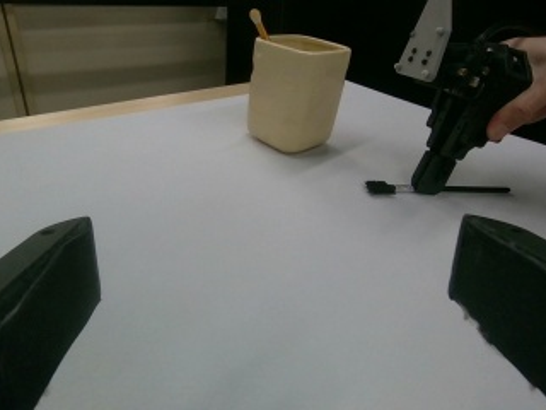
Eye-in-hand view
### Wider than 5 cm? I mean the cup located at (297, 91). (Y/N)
Y

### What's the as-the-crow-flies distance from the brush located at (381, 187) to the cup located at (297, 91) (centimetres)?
Around 12.6 cm, point to point.

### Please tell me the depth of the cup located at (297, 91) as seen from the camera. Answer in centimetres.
The depth is 37.1 cm.

